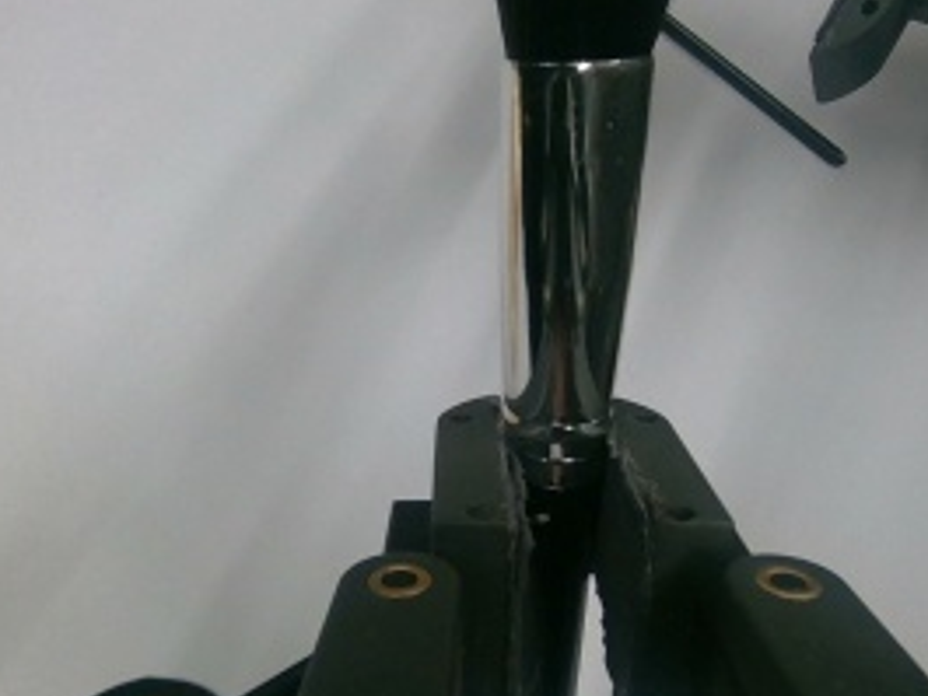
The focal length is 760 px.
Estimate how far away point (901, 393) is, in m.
0.247
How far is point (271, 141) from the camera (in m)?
0.269
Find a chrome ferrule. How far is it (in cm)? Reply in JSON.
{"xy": [576, 103], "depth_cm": 7.6}
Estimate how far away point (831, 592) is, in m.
0.071
